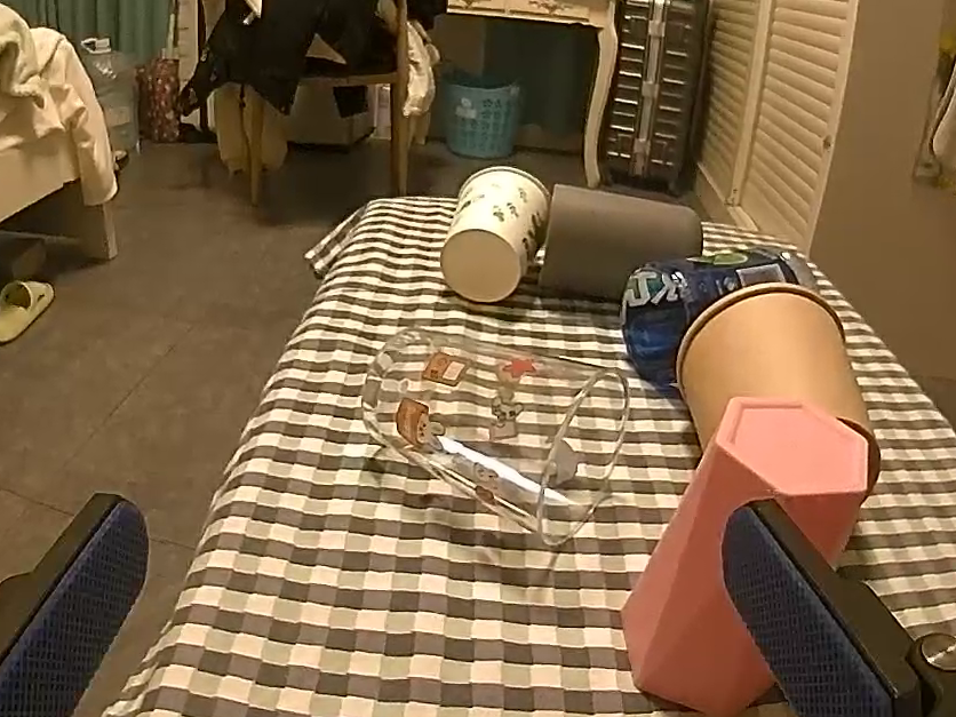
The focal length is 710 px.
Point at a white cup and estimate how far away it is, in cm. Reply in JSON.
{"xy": [500, 218], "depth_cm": 43.6}
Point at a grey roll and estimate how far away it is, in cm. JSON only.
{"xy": [602, 234], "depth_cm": 43.4}
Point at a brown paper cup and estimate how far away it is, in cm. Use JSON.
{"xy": [766, 337], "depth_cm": 27.9}
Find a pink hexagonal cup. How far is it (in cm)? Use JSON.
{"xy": [690, 647], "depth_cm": 18.7}
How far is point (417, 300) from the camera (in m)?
0.446
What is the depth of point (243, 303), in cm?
152.8
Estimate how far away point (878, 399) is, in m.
0.364
